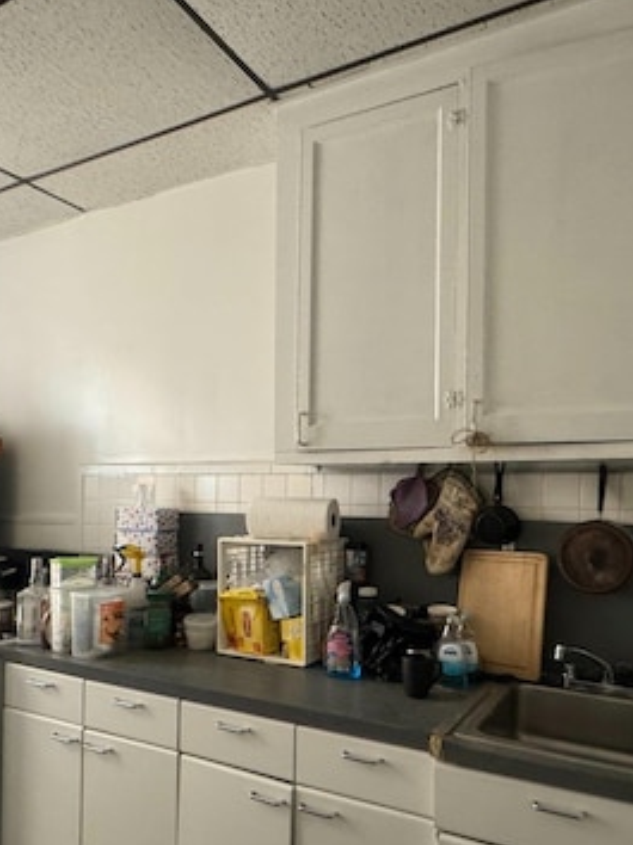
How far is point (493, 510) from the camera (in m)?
1.714
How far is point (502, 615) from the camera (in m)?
1.699
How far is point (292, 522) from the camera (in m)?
1.853
